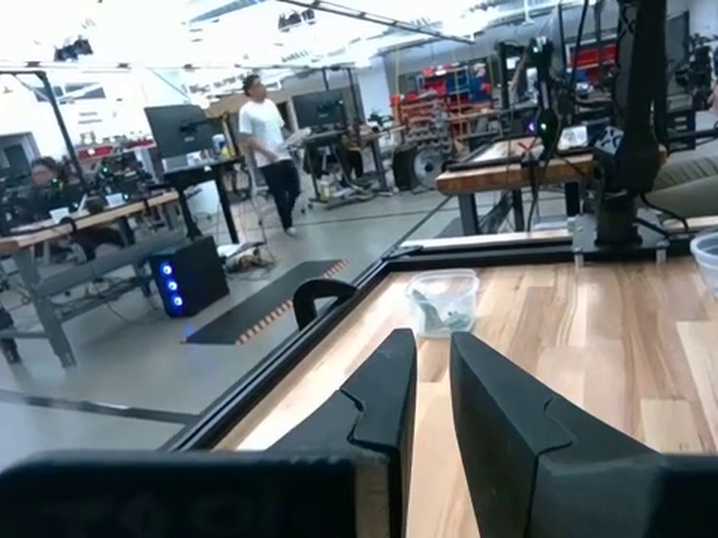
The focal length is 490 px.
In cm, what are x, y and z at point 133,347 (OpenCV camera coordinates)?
(-147.3, 51.8, 327.8)

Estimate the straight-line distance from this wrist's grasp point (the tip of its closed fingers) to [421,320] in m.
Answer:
0.49

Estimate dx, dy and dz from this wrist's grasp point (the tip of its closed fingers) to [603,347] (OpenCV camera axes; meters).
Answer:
(0.231, 0.060, 0.365)

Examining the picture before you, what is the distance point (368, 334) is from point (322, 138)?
5306mm

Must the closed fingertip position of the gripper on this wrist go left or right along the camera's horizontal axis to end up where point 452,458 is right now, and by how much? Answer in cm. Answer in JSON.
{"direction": "right", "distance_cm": 5.6}

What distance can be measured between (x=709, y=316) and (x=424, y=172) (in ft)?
17.55

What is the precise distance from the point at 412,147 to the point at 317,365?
5.24m

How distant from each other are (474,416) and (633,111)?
2.139 feet

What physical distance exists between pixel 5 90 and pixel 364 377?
18.095 feet

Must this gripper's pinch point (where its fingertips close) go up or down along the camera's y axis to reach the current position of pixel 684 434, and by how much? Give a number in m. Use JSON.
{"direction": "down", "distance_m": 0.103}

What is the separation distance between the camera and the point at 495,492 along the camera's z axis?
73 mm

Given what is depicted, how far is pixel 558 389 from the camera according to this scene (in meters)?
0.43

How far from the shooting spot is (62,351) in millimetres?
3190

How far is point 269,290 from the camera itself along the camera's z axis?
380.6 cm

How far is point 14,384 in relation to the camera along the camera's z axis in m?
3.10

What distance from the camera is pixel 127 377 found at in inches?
112.37

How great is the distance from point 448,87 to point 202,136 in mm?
2784

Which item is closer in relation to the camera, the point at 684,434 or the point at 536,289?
the point at 684,434

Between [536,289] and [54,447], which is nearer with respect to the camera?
[536,289]

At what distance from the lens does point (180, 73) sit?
5504 millimetres

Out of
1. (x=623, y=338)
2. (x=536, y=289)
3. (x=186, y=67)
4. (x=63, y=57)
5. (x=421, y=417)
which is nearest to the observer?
(x=421, y=417)

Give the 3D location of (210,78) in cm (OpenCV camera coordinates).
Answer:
(-168.1, -216.8, 563.3)

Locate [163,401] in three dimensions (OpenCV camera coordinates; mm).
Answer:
(-972, 664, 2483)

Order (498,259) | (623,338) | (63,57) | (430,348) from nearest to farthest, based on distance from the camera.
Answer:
(623,338) < (430,348) < (498,259) < (63,57)

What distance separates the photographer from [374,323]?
2.158 feet

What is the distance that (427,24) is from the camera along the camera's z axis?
5.45 meters

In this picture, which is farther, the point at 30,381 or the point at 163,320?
the point at 163,320
